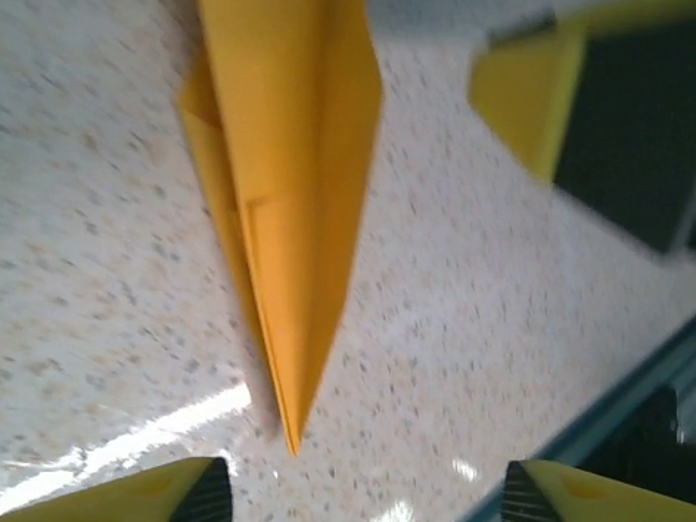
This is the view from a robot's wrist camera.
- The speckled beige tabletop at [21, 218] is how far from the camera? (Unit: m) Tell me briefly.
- The distance between the lens and the speckled beige tabletop at [21, 218] is 0.158 metres.
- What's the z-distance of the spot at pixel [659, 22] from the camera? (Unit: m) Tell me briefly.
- The distance from the camera to the spot at pixel [659, 22] is 0.115 metres.
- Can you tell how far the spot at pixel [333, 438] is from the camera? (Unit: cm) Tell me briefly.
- The spot at pixel [333, 438] appears at a camera distance of 24.1 centimetres.
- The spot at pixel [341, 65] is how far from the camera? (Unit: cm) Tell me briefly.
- Relative to the camera, the spot at pixel [341, 65] sits at a depth of 22.2 centimetres.
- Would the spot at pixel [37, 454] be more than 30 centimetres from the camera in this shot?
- no
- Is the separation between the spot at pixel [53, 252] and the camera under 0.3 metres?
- yes
